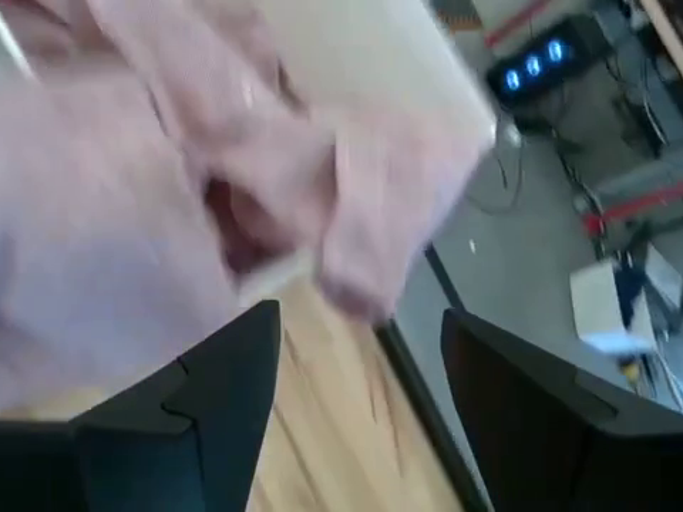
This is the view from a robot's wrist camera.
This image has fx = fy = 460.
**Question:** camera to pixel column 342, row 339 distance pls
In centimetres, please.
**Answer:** It's 45.8 centimetres away.

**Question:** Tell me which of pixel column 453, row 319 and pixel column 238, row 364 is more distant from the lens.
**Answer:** Pixel column 453, row 319 is deeper.

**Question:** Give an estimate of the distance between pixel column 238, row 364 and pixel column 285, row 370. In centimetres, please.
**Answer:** My estimate is 35.2 centimetres.

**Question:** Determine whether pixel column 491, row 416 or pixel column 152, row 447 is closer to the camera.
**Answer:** Pixel column 152, row 447.

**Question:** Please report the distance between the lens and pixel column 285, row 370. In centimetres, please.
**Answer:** It's about 41.3 centimetres away.

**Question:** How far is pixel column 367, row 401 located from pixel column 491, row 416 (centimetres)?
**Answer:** 38.9 centimetres

